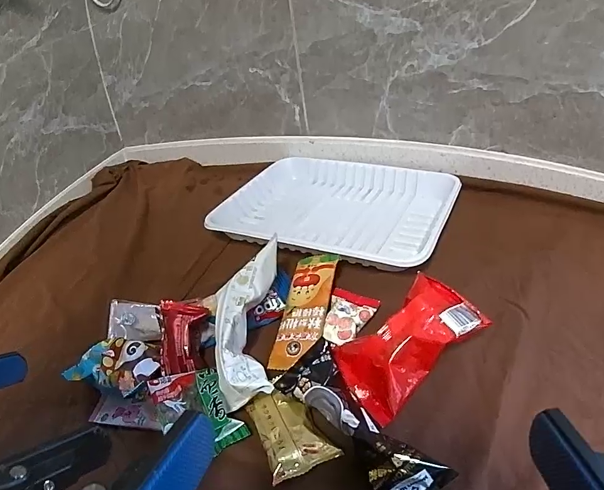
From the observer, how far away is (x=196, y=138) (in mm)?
696

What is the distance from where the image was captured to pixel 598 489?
0.165 ft

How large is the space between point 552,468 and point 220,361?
9.74 inches

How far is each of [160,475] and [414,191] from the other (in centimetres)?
48.6

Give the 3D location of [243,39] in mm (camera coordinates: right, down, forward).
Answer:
(-102, -319, 532)

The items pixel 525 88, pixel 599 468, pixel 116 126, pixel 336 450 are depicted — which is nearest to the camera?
pixel 599 468

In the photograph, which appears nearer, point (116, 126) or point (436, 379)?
point (436, 379)

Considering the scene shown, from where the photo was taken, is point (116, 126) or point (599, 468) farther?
point (116, 126)

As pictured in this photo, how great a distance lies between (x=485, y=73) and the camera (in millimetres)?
407

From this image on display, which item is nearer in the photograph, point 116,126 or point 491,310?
point 491,310

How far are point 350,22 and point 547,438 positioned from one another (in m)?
0.511

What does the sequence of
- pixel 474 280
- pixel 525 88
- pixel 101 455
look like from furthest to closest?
pixel 525 88 > pixel 474 280 > pixel 101 455

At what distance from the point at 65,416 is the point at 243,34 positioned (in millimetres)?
547

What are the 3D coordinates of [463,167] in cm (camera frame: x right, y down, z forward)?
(21.2, -10.9, 47.9)

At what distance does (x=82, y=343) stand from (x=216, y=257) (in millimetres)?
194

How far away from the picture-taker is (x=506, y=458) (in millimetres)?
200

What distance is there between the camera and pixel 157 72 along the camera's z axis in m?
0.639

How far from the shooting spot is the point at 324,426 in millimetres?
233

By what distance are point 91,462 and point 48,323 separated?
0.409m

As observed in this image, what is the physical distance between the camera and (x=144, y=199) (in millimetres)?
637

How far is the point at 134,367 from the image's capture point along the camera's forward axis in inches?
11.77

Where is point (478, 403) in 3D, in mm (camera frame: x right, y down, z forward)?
(127, 114, 242)

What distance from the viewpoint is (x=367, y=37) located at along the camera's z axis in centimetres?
45.2
